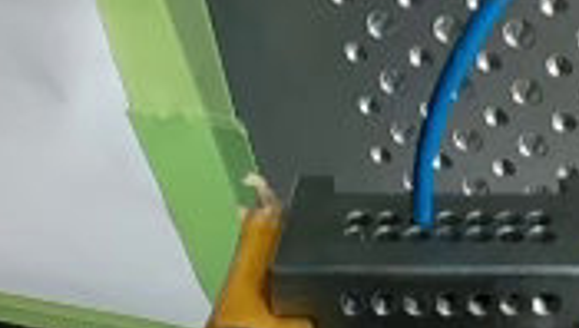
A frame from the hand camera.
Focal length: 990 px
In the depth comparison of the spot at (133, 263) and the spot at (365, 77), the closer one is the spot at (365, 77).
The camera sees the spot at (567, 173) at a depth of 29.1 centimetres.
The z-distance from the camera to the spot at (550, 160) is 28.6 centimetres.
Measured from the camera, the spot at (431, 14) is 26.7 centimetres away.
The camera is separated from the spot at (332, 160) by 32.5 centimetres.
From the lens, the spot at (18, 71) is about 36.4 centimetres away.
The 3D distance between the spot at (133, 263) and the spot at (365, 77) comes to 16.6 centimetres.
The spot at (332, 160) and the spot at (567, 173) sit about 7.7 centimetres from each other.
